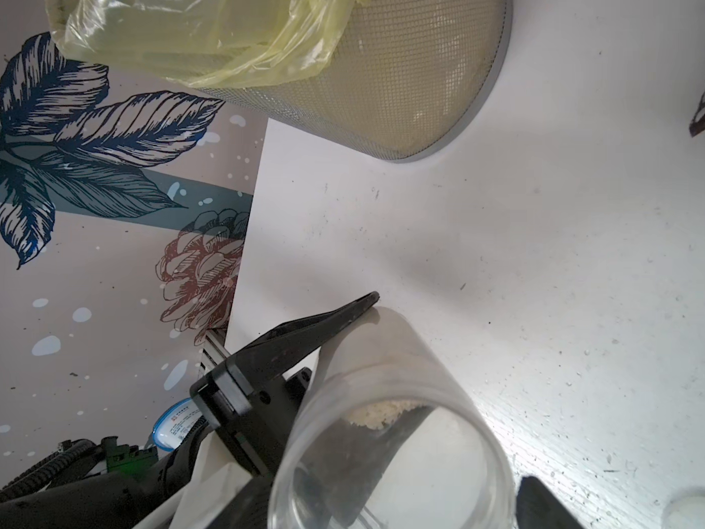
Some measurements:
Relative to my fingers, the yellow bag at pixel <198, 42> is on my left.
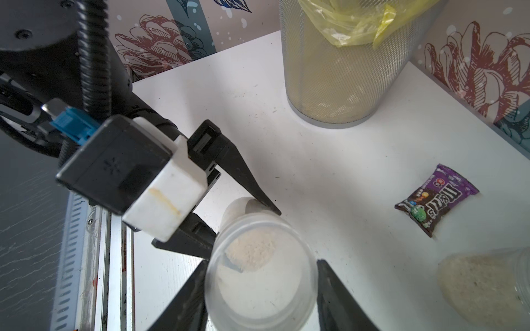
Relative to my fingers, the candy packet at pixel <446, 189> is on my right.
